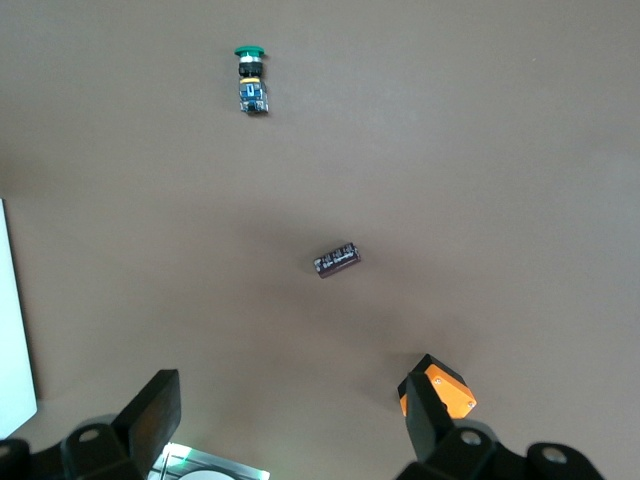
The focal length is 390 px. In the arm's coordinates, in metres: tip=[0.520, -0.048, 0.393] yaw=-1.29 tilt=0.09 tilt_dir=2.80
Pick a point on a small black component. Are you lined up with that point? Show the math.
Small black component: at (343, 257)
Spot straight below the gripper: (326, 231)
Error right in the picture: about 0.024 m
Error up in the picture: about -0.034 m
Picture right, in the arm's axes = (cos(yaw), sin(yaw)) = (cos(-1.29), sin(-1.29)) = (0.277, -0.961)
Picture up, in the arm's axes = (-sin(yaw), cos(yaw)) = (0.961, 0.277)
Move = error right * picture right + error up * picture up = 0.024 * (0.277, -0.961) + (-0.034) * (0.961, 0.277) = (-0.026, -0.032) m
Goal = tip + move = (0.520, -0.048) + (-0.026, -0.032) = (0.494, -0.080) m
Length of the move = sqrt((-0.026)^2 + (-0.032)^2) = 0.041 m
Lined up (within 0.02 m)? 0.041 >= 0.02, so no
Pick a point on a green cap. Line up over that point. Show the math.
Green cap: at (250, 50)
Spot straight below the gripper: (326, 231)
Error right in the picture: about -0.091 m
Error up in the picture: about 0.234 m
Picture right, in the arm's axes = (cos(yaw), sin(yaw)) = (cos(-1.29), sin(-1.29)) = (0.277, -0.961)
Picture up, in the arm's axes = (-sin(yaw), cos(yaw)) = (0.961, 0.277)
Move = error right * picture right + error up * picture up = -0.091 * (0.277, -0.961) + 0.234 * (0.961, 0.277) = (0.200, 0.152) m
Goal = tip + move = (0.520, -0.048) + (0.200, 0.152) = (0.720, 0.104) m
Length of the move = sqrt(0.200^2 + 0.152^2) = 0.251 m
Lined up already (within 0.02 m)? 0.251 >= 0.02, so no
